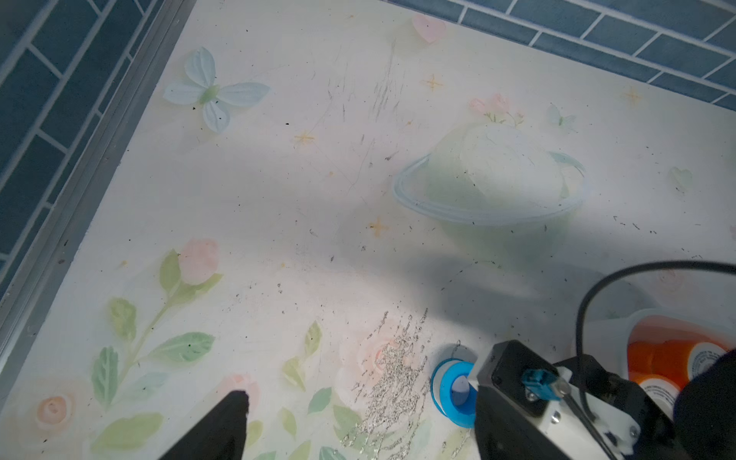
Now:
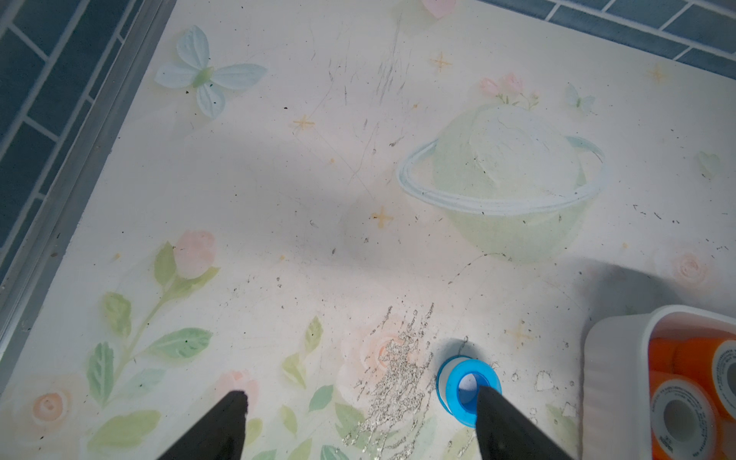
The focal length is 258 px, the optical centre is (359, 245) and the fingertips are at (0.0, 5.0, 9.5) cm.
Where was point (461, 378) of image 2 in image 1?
[454, 380]
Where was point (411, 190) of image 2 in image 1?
[405, 201]
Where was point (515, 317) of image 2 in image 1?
[505, 322]
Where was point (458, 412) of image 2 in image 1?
[452, 413]
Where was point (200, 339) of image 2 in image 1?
[203, 343]
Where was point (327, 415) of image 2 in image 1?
[325, 417]
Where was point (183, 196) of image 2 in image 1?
[189, 206]
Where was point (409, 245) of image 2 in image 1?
[403, 253]
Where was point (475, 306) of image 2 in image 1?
[467, 311]
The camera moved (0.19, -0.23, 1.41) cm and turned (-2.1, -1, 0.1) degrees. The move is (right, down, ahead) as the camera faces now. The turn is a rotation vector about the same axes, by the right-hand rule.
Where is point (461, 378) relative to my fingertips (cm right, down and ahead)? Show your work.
Match in image 1: (454, 380)
Lens distortion: small
With the camera's turn undone = (454, 380) rotated by (2.1, 1, -0.1) degrees = (458, 369)
Shift in y = 369 − 378 = -9 px, too small to triangulate
Estimated depth ≈ 23.9 cm
Right of the camera ≈ 9.5 cm
Down from the camera ≈ 11.4 cm
Offset = (right, down, depth) − fingertips = (9.5, 11.4, 23.9) − (0.0, 5.0, 9.5) = (9.5, 6.4, 14.4) cm
Between the fingers? no
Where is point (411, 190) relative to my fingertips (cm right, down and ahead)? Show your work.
Match in image 1: (405, 201)
Lens distortion: small
With the camera's turn undone = (405, 201) rotated by (2.1, 1, -0.1) degrees = (410, 191)
Shift in x = 410 − 411 = -1 px, too small to triangulate
Estimated depth ≈ 29.3 cm
Right of the camera ≈ 5.8 cm
Down from the camera ≈ -5.9 cm
Offset = (right, down, depth) − fingertips = (5.8, -5.9, 29.3) − (0.0, 5.0, 9.5) = (5.8, -10.9, 19.8) cm
Between the fingers? no
